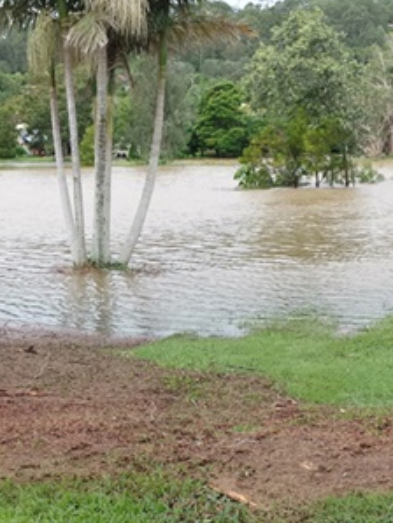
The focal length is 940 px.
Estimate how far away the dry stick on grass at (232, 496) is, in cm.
485.9
